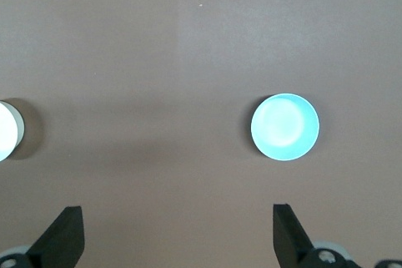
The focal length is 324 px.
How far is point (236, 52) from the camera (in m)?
0.595
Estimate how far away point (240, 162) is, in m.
0.612
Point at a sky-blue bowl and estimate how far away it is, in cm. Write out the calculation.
Pixel: (284, 126)
Edges: (250, 127), (320, 127)
Size in pixels = 320 - 250 = 70 px
Actual size ≈ 12.2 cm
Distance from the camera = focal length × actual size / size in pixels = 324 × 12.2 / 70 = 56.5 cm
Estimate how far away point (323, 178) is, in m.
0.613
